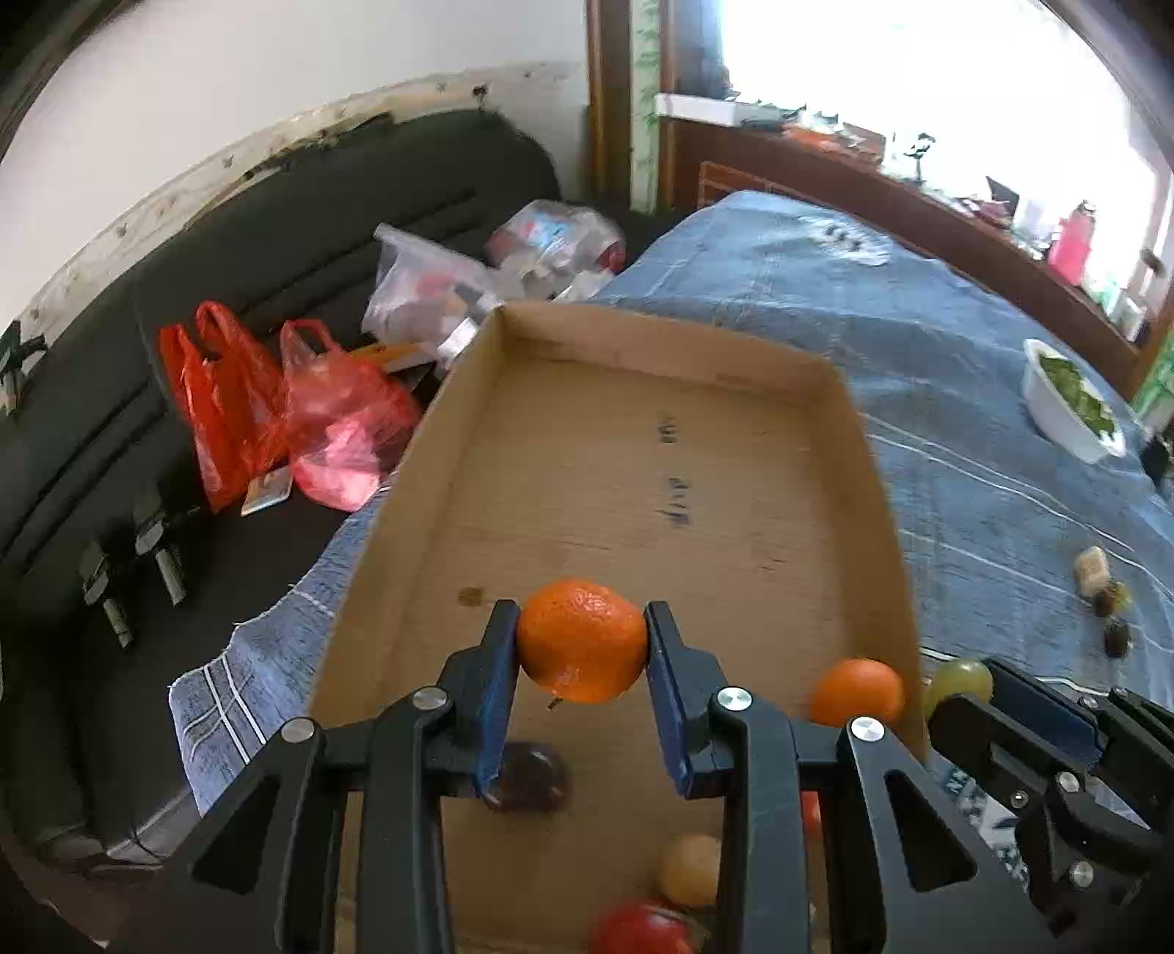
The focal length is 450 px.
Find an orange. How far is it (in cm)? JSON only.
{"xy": [580, 637], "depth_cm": 9.7}
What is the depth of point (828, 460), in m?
0.222
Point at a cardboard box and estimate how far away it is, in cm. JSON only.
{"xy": [690, 465], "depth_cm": 21.6}
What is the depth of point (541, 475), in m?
0.208
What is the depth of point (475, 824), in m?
0.120
